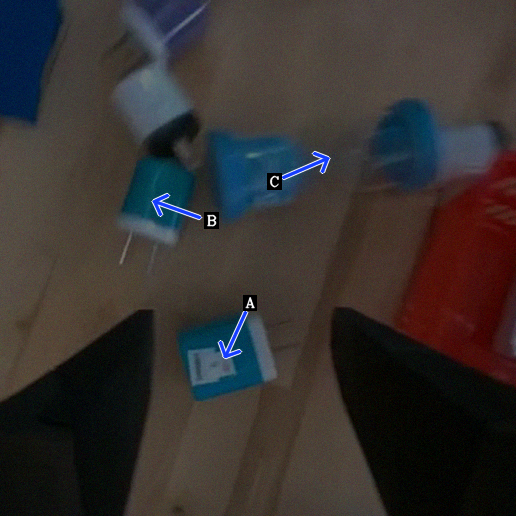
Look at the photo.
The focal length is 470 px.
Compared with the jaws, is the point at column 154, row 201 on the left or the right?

left

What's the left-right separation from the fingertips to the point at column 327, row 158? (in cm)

right: 5 cm

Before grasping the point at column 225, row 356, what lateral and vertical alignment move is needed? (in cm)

left: 0 cm; down: 6 cm

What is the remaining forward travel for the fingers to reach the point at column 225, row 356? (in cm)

~8 cm

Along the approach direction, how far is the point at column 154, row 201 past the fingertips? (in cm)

~10 cm

